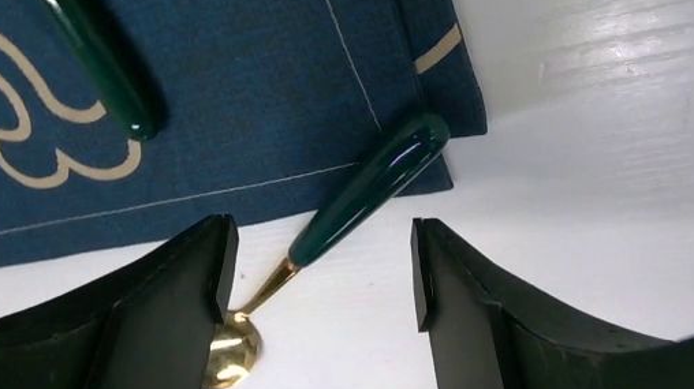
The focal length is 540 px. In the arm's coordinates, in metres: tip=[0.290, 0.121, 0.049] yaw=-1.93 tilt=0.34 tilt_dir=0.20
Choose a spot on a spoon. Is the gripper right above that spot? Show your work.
Spoon: pixel (366, 190)
Where the gripper would land: (345, 162)
Offset right in the picture ≈ 0.009 m
Offset up in the picture ≈ -0.004 m
Picture right, in the arm's axes = (cos(yaw), sin(yaw)) = (cos(-1.93), sin(-1.93)) = (-0.352, -0.936)
Picture up, in the arm's axes = (-sin(yaw), cos(yaw)) = (0.936, -0.352)
Move = offset right × picture right + offset up × picture up = 0.009 × (-0.352, -0.936) + (-0.004) × (0.936, -0.352) = (-0.007, -0.007) m
New position = tip + move = (0.290, 0.121) + (-0.007, -0.007) = (0.283, 0.114) m
Length of the move = √((-0.007)² + (-0.007)²) = 0.010 m
Lined up (within 0.02 m)? 0.010 < 0.02, so yes
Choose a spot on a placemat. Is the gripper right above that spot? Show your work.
Placemat: pixel (234, 0)
Where the gripper would land: (345, 162)
Offset right in the picture ≈ -0.031 m
Offset up in the picture ≈ 0.052 m
Picture right, in the arm's axes = (cos(yaw), sin(yaw)) = (cos(-1.93), sin(-1.93)) = (-0.352, -0.936)
Picture up, in the arm's axes = (-sin(yaw), cos(yaw)) = (0.936, -0.352)
Move = offset right × picture right + offset up × picture up = -0.031 × (-0.352, -0.936) + 0.052 × (0.936, -0.352) = (0.060, 0.011) m
New position = tip + move = (0.290, 0.121) + (0.060, 0.011) = (0.350, 0.132) m
Length of the move = √(0.060² + 0.011²) = 0.061 m
Lined up (within 0.02 m)? 0.061 ≥ 0.02, so no
